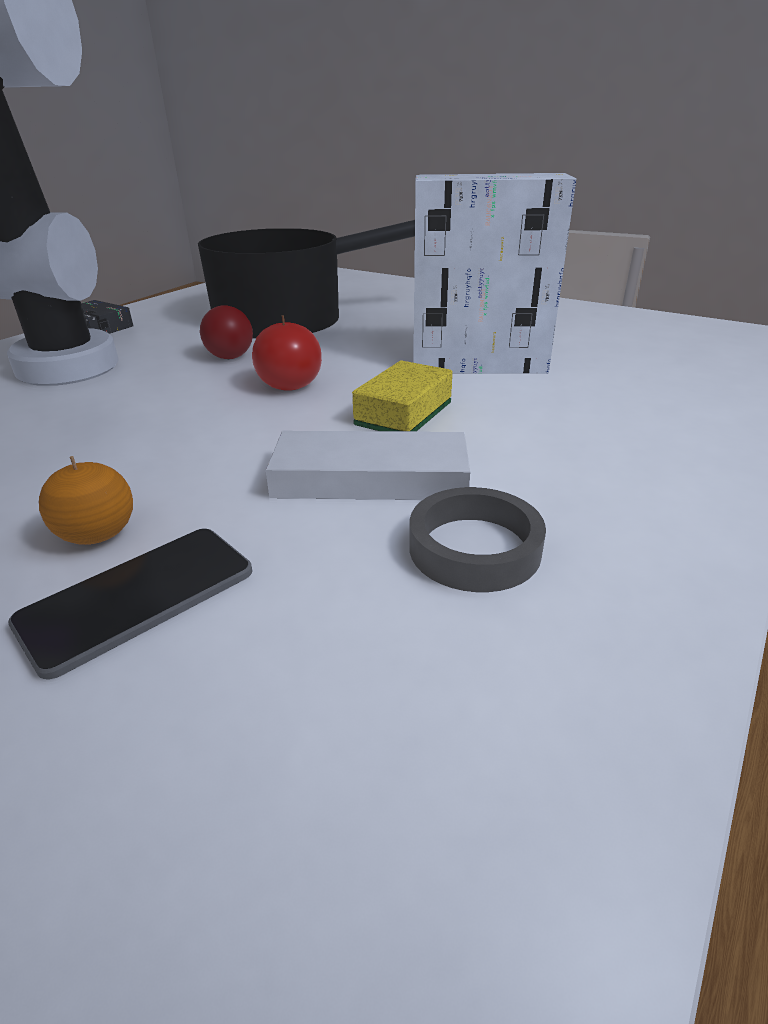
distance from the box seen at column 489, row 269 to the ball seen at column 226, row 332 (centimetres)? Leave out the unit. 32.7
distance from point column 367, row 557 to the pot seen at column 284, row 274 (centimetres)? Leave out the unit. 53.5
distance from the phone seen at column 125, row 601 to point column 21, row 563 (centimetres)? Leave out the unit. 11.0
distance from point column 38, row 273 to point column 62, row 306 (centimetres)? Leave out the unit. 5.1
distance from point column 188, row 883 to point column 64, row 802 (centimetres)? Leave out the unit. 7.9
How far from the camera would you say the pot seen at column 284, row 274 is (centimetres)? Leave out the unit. 82.2
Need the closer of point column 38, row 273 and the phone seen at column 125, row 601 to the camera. phone seen at column 125, row 601
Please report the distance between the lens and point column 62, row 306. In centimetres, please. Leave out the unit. 71.3
